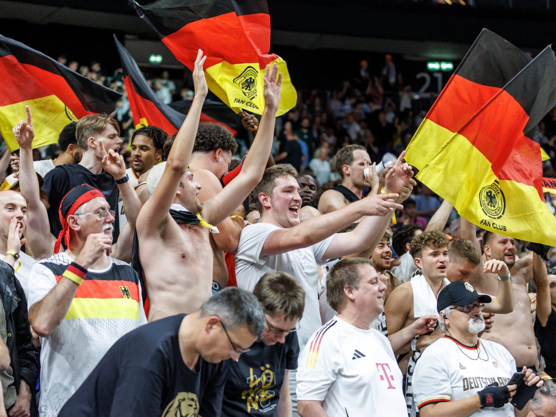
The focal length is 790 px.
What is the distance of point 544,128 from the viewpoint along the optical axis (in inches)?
841

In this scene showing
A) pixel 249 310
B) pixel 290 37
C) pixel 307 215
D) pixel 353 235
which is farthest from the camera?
pixel 290 37

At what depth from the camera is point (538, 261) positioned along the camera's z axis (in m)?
7.05

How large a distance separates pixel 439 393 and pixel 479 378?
289 mm

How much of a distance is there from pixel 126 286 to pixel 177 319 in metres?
1.14

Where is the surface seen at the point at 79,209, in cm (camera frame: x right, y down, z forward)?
(-114, 1, 455)

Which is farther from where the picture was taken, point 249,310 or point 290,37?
point 290,37

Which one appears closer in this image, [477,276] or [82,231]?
[82,231]

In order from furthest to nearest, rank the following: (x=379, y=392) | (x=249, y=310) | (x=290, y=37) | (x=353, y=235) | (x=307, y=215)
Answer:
(x=290, y=37) > (x=307, y=215) > (x=353, y=235) > (x=379, y=392) > (x=249, y=310)

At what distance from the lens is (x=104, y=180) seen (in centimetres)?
604

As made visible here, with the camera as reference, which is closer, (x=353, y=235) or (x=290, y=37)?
(x=353, y=235)

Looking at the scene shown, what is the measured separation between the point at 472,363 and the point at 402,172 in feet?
4.42

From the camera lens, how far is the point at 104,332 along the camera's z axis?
4245mm

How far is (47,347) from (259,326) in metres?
1.59

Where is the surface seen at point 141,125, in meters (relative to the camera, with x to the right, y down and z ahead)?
(-1.34, -0.81, 7.73)

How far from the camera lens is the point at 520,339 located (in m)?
6.93

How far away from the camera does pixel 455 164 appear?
5771 millimetres

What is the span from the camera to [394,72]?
21.0 meters

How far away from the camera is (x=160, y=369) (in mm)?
3151

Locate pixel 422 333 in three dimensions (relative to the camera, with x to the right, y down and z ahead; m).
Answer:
(1.01, 0.88, 5.49)

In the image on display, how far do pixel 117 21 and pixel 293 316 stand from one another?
15675mm

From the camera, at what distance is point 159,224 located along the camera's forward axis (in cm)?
430

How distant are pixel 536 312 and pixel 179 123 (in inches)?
158
